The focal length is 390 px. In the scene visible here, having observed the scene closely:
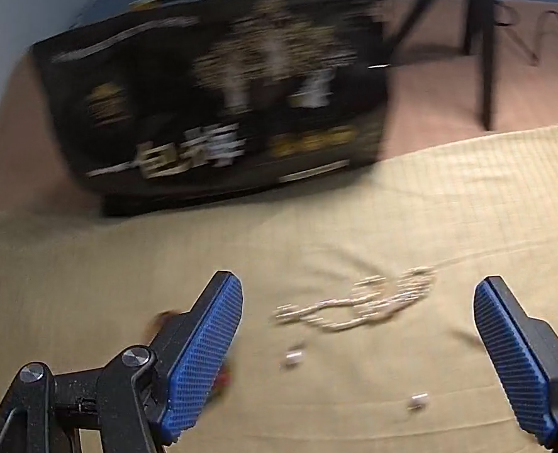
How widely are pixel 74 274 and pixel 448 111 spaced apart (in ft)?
1.162

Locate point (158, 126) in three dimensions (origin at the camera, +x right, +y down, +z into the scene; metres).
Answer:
(-0.081, -0.063, 0.242)

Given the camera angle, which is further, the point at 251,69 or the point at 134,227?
the point at 134,227

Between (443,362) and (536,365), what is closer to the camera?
(536,365)

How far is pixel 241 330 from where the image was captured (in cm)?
24.8

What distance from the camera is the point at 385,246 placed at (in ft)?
0.863

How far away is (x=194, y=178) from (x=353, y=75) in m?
0.131

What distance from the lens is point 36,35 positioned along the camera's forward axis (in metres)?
0.450

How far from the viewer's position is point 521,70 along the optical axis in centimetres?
34.2

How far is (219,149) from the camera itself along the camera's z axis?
25.9 centimetres

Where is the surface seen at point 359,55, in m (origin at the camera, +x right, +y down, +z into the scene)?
(0.048, -0.108, 0.223)

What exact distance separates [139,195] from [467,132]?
28.1cm

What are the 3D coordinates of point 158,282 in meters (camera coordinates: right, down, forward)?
(-0.087, 0.041, 0.267)

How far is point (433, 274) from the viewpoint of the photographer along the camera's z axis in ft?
0.815

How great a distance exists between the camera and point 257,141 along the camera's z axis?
256 millimetres

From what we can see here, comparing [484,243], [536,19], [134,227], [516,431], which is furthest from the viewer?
[536,19]

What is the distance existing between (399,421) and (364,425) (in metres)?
0.021

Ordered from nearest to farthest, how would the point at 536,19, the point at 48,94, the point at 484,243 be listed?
the point at 48,94 < the point at 484,243 < the point at 536,19

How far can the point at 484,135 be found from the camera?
0.307 metres

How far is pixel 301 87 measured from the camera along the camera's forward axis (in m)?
0.235

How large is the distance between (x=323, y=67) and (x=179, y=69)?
0.296 ft

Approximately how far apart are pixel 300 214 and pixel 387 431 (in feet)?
0.534
